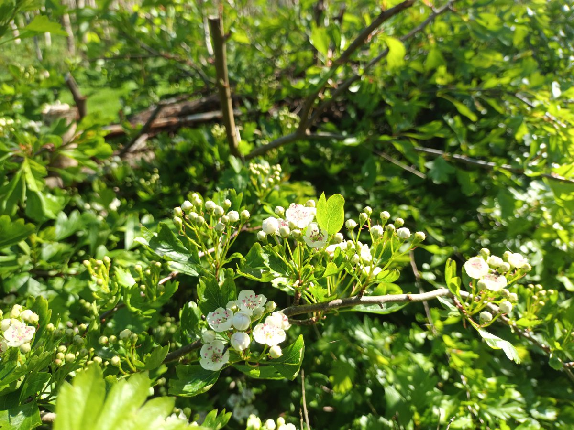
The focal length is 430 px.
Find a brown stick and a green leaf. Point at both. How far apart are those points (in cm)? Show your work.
Brown stick: pixel (224, 82), depth ≈ 49.3 cm
Green leaf: pixel (192, 381), depth ≈ 25.8 cm
Difference in the image plane ≈ 25.3 cm
Depth difference = 49.3 − 25.8 = 23.5 cm
Distance = √(difference in the image plane² + depth difference²) = √(25.3² + 23.5²) = 34.5 cm
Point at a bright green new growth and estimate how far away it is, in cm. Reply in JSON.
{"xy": [330, 213], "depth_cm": 25.9}
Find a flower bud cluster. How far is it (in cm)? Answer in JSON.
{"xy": [241, 329], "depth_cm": 25.3}
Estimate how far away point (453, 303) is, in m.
0.284
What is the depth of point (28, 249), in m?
0.379
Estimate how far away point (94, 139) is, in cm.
43.6
